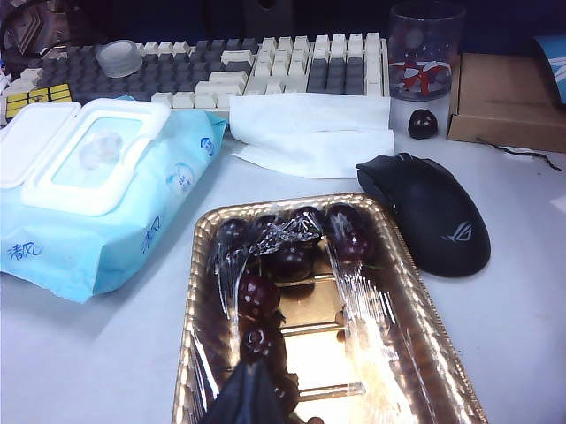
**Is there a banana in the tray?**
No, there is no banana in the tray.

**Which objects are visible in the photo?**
The photo shows a keyboard, a black mouse, a blue packet of wipes, a white wipe, a clear cup, a brown cardboard box and a gold-rimmed tray of dark round fruit.

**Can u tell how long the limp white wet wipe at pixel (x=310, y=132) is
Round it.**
Approximately 0.15 m.

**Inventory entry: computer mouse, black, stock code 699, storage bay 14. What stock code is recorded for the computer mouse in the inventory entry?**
The stock code recorded for the computer mouse is 699.

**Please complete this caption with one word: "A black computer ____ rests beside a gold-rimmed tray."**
Mouse

